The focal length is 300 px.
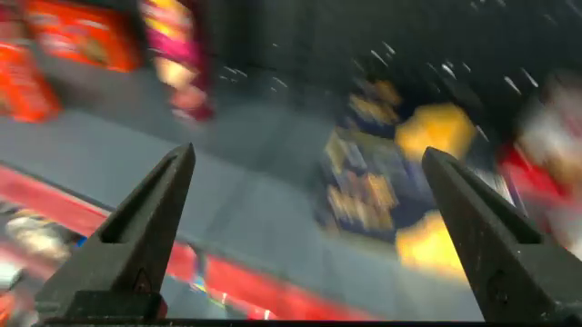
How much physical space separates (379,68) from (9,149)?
539 mm

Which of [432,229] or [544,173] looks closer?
[432,229]

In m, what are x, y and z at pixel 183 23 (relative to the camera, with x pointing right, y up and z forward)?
(-0.133, 0.174, 0.366)

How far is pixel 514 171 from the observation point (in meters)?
0.428

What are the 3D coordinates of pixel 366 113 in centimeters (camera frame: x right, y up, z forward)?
(12.1, 7.7, 46.9)

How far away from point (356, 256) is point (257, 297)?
4.40 inches

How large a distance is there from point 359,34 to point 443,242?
0.302 meters

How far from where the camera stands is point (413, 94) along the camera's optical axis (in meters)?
0.467

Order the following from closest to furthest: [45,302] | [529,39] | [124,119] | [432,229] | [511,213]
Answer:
[45,302]
[511,213]
[432,229]
[529,39]
[124,119]

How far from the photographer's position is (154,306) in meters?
0.062

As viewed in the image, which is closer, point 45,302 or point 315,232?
point 45,302

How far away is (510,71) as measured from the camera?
1.321 feet

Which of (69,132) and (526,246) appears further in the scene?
(69,132)

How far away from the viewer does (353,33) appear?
0.429m

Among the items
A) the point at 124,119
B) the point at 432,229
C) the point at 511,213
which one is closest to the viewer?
the point at 511,213

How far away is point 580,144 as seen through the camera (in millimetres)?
368

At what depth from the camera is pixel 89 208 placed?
343 mm

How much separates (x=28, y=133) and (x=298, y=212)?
40.8cm

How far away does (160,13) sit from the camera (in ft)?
1.149

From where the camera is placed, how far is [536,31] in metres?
0.361

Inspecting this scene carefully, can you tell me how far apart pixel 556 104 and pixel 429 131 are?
15.7cm

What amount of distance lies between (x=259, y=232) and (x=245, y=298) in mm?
70

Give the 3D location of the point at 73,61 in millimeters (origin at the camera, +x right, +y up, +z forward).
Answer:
(-424, 198, 572)
